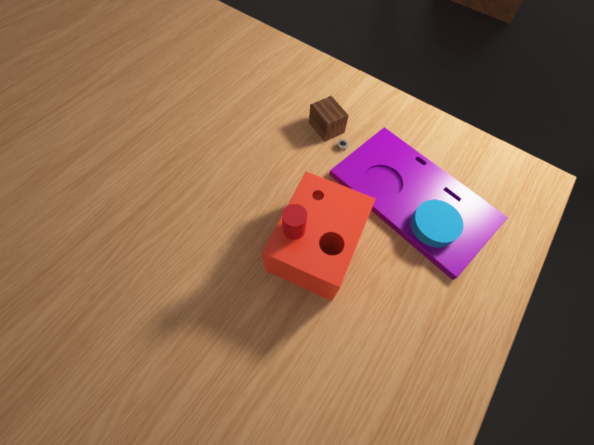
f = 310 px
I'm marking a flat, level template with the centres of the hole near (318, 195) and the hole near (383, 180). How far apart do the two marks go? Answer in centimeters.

9.4

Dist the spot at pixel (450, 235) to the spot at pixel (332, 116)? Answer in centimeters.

19.1

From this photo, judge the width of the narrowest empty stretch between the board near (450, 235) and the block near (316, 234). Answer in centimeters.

1.7

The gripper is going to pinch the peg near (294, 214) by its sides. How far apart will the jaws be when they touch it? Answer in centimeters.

2.1

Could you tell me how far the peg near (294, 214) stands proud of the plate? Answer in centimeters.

2.8

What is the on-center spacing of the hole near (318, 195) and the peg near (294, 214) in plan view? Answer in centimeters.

4.3

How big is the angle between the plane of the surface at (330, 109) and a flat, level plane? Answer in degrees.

0

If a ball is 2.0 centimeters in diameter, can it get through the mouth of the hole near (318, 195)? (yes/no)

no

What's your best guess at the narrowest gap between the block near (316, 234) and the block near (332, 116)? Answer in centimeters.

8.7

